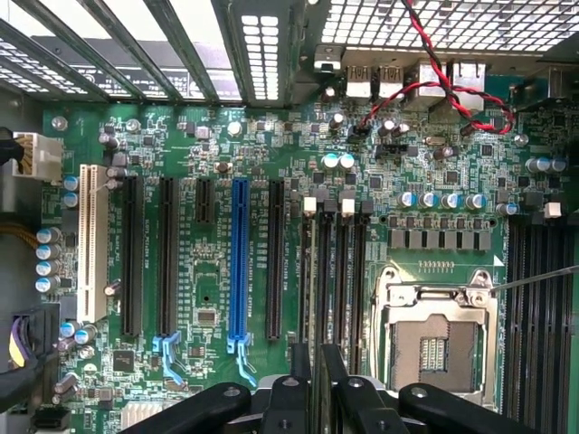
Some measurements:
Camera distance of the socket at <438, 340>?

21.0 cm or so.

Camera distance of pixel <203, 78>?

16.8 cm or so.

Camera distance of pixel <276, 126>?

20.8 cm or so.

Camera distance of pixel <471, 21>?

14.7 cm or so.

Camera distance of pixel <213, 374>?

20.8 cm or so.

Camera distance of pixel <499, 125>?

21.2 cm or so.

